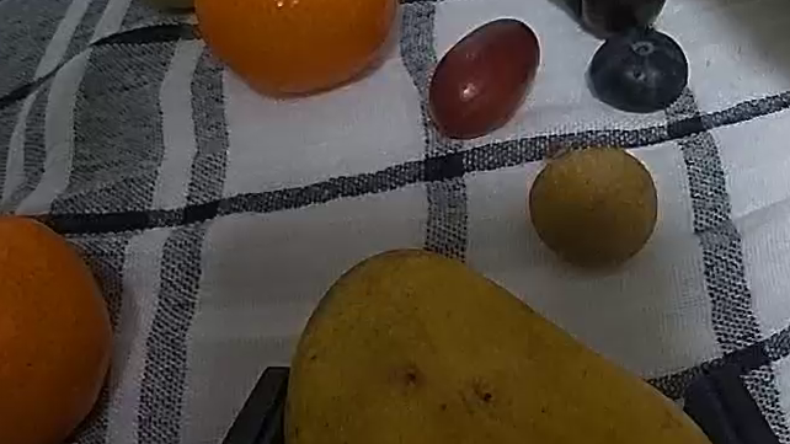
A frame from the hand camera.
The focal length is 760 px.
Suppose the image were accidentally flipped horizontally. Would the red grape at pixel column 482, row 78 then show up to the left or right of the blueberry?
Right
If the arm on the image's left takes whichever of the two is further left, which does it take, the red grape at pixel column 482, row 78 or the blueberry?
The red grape
